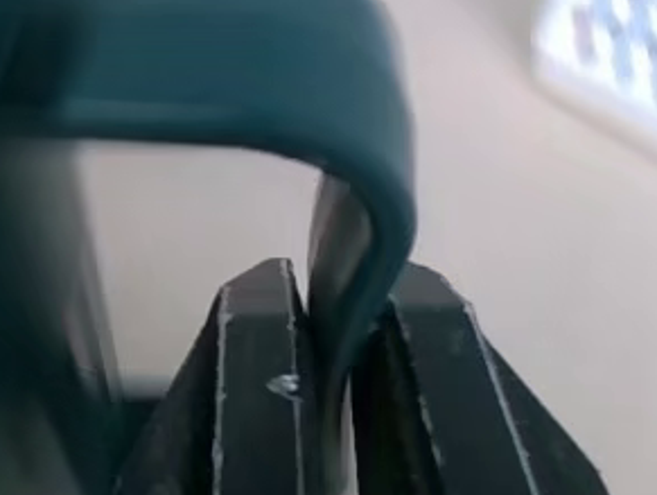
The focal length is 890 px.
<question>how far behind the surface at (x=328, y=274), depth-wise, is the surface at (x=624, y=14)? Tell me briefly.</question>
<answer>Looks like 23.0 cm.</answer>
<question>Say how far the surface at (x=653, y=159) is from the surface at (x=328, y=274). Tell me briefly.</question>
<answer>~24.2 cm</answer>
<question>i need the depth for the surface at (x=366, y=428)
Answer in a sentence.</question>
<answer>I'd say 7.8 cm.</answer>
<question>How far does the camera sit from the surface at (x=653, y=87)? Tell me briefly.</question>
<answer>Somewhere near 31.2 cm.</answer>
